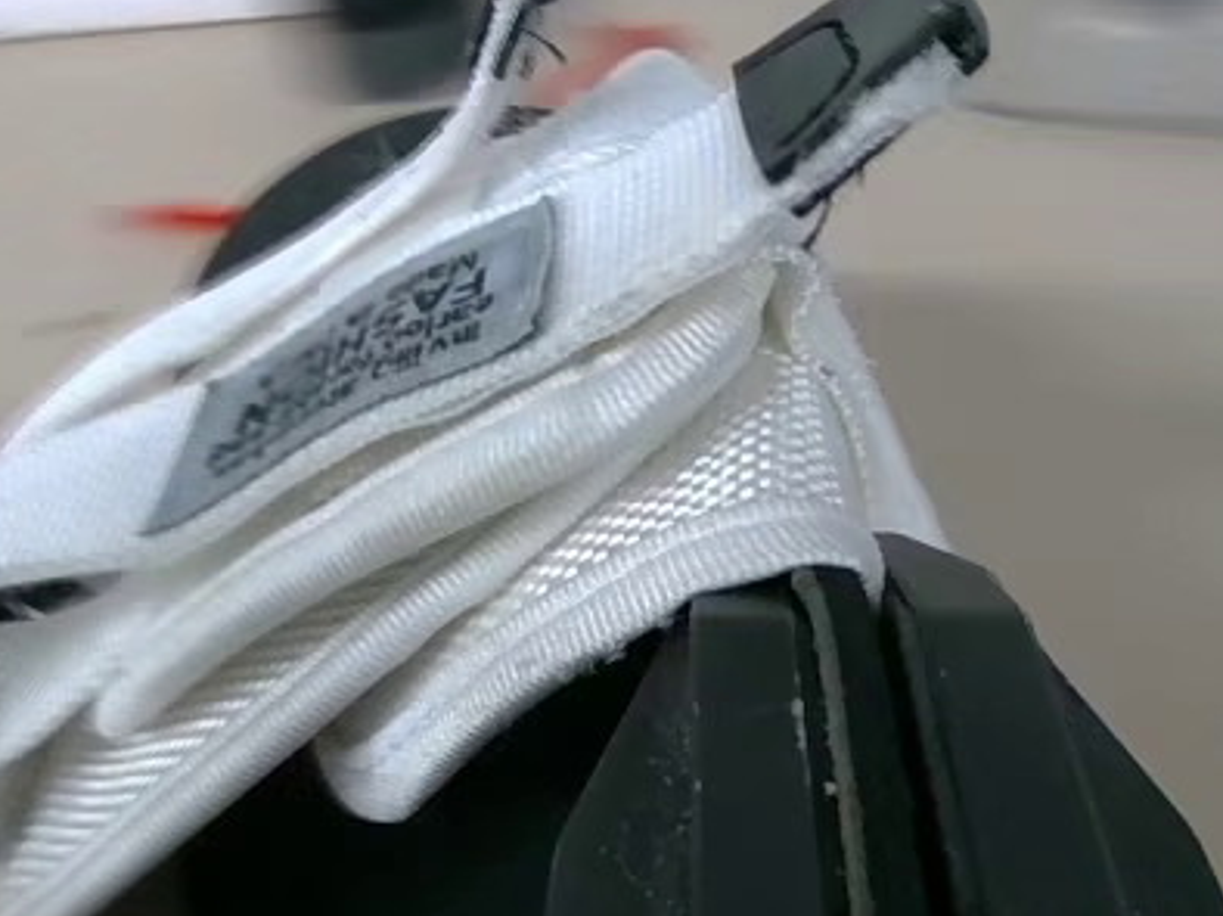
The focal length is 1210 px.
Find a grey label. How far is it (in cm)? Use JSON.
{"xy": [361, 377], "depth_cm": 10.5}
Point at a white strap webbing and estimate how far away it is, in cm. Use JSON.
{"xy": [439, 482], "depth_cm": 9.5}
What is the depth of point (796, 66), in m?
0.10
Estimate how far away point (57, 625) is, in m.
0.11
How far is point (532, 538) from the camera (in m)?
0.10
